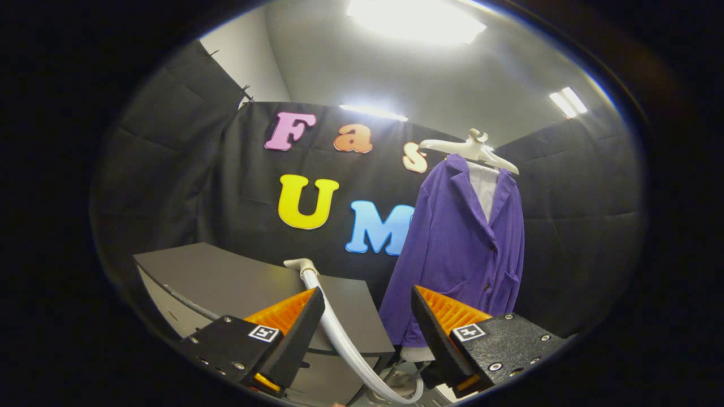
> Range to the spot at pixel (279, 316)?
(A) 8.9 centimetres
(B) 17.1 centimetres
A
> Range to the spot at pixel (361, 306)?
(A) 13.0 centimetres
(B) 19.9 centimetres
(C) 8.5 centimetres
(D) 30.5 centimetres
D
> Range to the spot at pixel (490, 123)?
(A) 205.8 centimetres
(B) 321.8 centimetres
A
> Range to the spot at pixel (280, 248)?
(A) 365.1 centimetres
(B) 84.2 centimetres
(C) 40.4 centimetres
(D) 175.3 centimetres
B
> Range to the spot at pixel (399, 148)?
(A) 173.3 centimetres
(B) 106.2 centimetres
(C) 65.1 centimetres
B
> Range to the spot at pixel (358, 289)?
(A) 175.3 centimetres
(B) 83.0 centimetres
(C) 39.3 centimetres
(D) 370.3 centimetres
C
